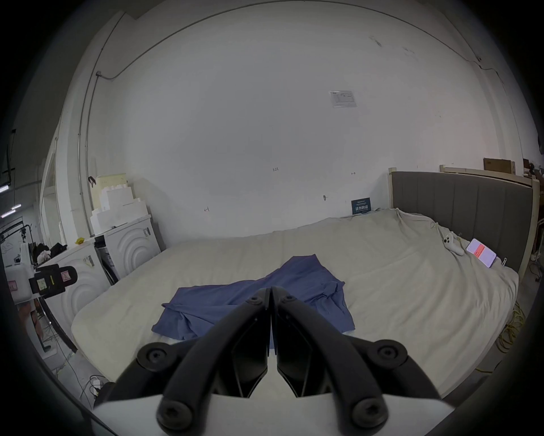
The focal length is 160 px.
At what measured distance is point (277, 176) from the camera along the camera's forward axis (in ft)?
3.984

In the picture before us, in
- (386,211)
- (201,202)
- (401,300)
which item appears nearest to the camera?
(401,300)

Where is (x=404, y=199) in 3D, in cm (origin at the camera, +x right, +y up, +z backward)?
(94.0, 13.3, -89.4)

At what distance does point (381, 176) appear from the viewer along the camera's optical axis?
113.3 cm

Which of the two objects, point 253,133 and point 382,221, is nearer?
point 382,221

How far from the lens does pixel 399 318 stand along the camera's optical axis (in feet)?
0.926

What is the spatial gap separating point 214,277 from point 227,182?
803 mm

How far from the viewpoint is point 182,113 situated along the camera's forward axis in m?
1.114

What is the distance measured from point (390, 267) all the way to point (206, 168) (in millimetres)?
1377

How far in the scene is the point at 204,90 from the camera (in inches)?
41.36

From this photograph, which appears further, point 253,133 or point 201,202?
point 201,202

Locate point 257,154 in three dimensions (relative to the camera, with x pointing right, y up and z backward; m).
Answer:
(-0.115, 0.496, -1.182)

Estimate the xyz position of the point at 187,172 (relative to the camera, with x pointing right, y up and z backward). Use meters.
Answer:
(-0.746, 0.402, -1.251)

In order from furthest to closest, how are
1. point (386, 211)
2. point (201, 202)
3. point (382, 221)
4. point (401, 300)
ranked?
point (201, 202) > point (386, 211) > point (382, 221) > point (401, 300)

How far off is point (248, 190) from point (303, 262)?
80.3 centimetres

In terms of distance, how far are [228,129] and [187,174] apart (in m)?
0.528

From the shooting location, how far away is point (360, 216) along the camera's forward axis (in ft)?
3.518

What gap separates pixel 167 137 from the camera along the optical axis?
1.177 meters

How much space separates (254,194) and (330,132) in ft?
2.575

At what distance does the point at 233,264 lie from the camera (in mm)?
793

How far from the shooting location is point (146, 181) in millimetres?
1300

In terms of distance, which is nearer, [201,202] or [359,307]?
[359,307]

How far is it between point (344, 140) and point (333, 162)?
8.61 inches
